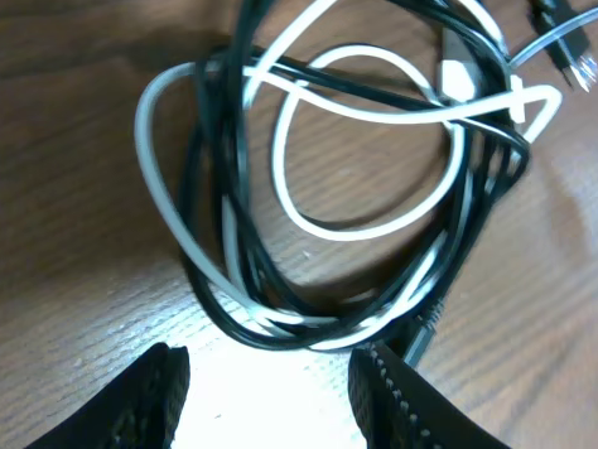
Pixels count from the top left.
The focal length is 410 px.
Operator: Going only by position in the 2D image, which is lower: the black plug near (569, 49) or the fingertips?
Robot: The fingertips.
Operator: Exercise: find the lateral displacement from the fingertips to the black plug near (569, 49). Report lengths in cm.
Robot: Right 13.1 cm.
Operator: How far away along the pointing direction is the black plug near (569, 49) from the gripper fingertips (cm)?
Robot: Approximately 12.2 cm.
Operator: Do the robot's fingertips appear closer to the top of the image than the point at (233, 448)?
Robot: Yes.
